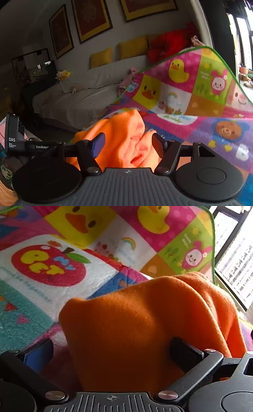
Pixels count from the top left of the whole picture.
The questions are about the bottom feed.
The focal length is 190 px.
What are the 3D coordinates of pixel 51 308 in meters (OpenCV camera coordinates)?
(-0.094, 0.000, 0.228)

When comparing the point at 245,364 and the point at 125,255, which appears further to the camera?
the point at 125,255

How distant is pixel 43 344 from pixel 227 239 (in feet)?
10.561

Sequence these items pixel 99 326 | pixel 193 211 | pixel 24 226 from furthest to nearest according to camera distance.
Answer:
pixel 193 211
pixel 24 226
pixel 99 326

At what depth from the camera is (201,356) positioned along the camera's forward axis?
10.4 centimetres

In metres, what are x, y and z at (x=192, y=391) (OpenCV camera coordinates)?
(0.028, 0.035, 0.073)

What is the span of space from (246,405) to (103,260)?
0.370 meters

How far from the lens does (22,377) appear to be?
7.1cm

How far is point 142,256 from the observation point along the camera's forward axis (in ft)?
2.090

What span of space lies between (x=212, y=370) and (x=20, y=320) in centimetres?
19.4

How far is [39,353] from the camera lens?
0.110 meters

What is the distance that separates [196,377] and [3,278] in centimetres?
26.0

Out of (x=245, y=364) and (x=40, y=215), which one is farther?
(x=40, y=215)

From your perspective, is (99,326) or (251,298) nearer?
(99,326)

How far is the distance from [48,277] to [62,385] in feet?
0.547

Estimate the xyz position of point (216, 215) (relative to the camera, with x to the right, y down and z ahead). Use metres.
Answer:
(1.696, -1.664, 2.947)

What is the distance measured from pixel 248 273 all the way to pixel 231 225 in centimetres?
86.1

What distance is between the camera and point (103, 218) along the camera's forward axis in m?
0.605

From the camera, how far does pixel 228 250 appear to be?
2.631 metres

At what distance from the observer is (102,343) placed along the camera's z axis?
136mm

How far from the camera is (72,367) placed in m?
0.185

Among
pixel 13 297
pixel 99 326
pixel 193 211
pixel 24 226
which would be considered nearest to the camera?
pixel 99 326

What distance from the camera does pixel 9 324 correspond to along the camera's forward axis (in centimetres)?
18.0
